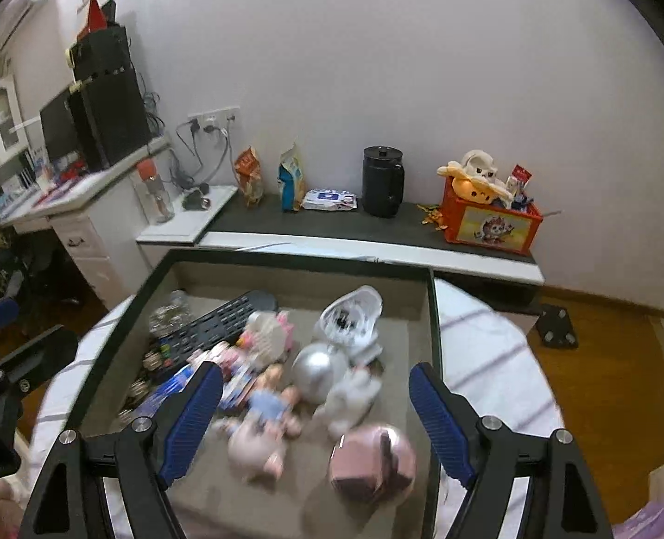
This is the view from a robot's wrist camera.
Looking at the point at (439, 338) and the point at (281, 432), what sits nearer the lens is the point at (281, 432).
The Euclidean distance from the point at (281, 432) to the point at (398, 84) measures 997 millimetres.
The depth of the point at (186, 62) is 788 millimetres.
The real-world distance between the point at (439, 338) and the point at (99, 320) is approximately 1672 millimetres.
The camera is separated from the point at (398, 84) by 794 millimetres.
Checking the point at (347, 320) against the point at (89, 274), the farther from the camera turns out to be the point at (89, 274).
As far as I can tell, the point at (99, 320) is 1165 millimetres from the camera.
